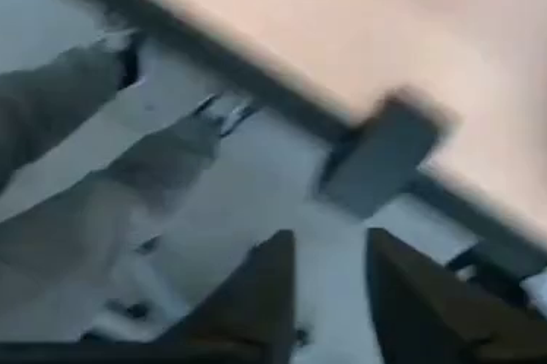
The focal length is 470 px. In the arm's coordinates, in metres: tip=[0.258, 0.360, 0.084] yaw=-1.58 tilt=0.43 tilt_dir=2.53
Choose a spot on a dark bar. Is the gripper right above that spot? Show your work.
Dark bar: pixel (381, 155)
Spot straight below the gripper: (367, 77)
Error right in the picture: about 0.009 m
Error up in the picture: about -0.028 m
Picture right, in the arm's axes = (cos(yaw), sin(yaw)) = (cos(-1.58), sin(-1.58)) = (-0.009, -1.000)
Picture up, in the arm's axes = (-sin(yaw), cos(yaw)) = (1.000, -0.009)
Move = error right * picture right + error up * picture up = 0.009 * (-0.009, -1.000) + (-0.028) * (1.000, -0.009) = (-0.028, -0.009) m
New position = tip + move = (0.258, 0.360) + (-0.028, -0.009) = (0.230, 0.351) m
Distance to move = sqrt((-0.028)^2 + (-0.009)^2) = 0.029 m
Lined up (within 0.02 m)? 0.029 >= 0.02, so no
